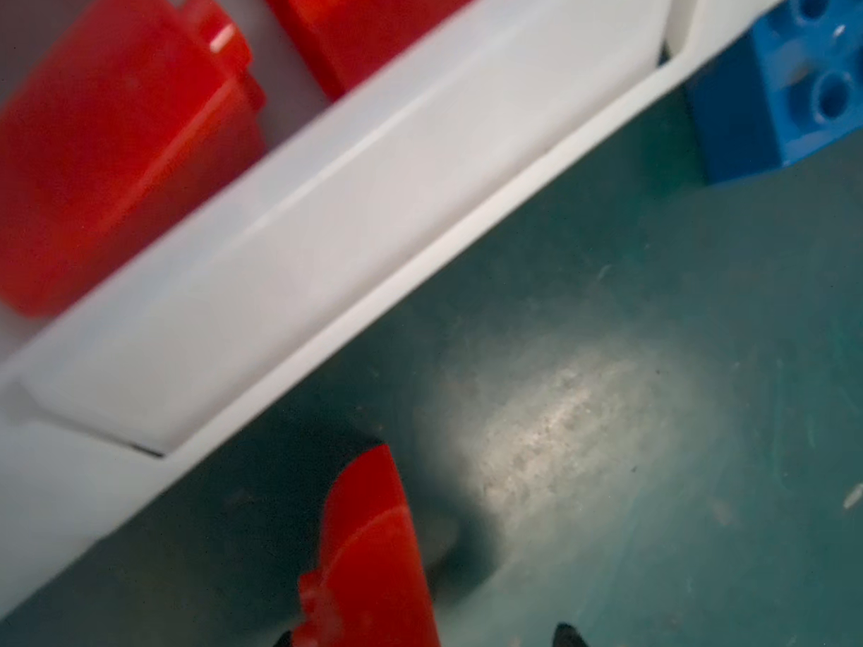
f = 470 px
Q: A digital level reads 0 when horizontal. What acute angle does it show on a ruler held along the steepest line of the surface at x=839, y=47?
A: around 11 degrees
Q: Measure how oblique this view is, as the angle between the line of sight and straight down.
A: around 13 degrees
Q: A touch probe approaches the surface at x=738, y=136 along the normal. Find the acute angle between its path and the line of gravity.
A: around 82 degrees
